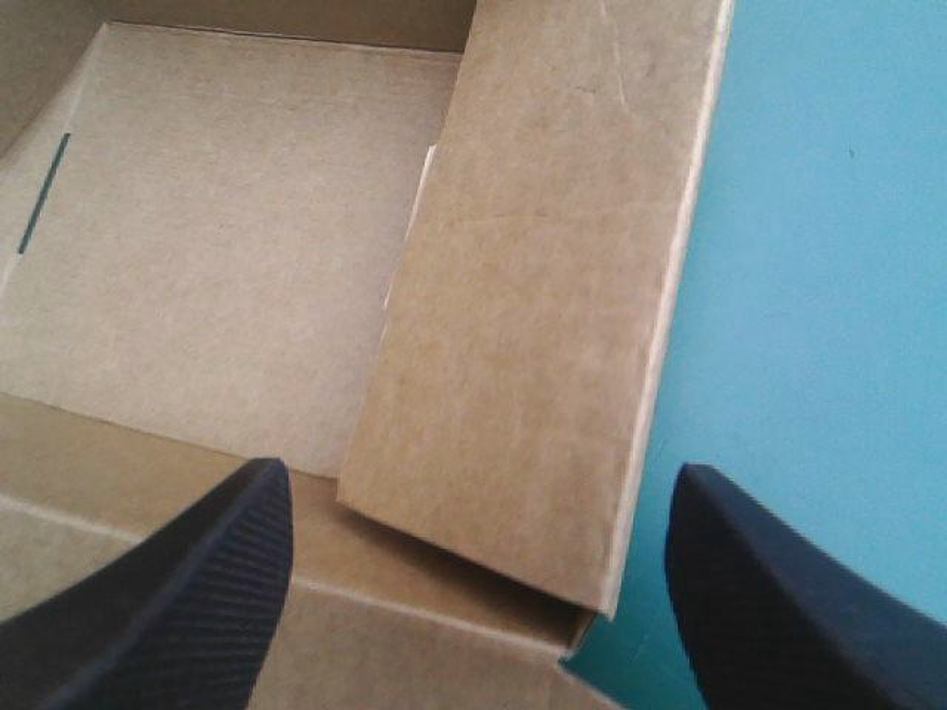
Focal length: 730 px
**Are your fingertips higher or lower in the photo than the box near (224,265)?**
lower

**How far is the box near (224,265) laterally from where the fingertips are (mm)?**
left 107mm

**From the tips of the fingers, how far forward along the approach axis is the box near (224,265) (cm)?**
approx. 19.5cm

